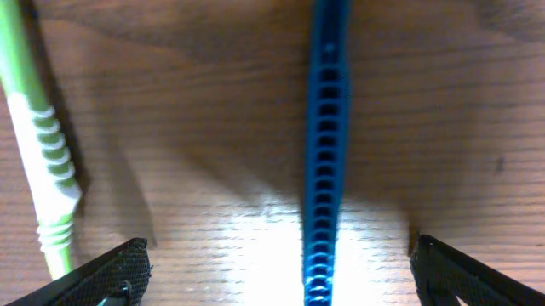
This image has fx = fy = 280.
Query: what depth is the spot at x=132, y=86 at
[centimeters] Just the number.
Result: 8.2
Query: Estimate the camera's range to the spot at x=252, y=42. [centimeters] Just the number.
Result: 7.7
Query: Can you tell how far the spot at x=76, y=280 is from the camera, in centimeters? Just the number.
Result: 6.6
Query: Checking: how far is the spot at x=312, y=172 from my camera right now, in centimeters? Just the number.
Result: 8.1
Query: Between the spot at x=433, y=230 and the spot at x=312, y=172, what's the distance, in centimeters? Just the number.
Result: 5.0
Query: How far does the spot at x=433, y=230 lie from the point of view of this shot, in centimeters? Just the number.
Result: 9.4
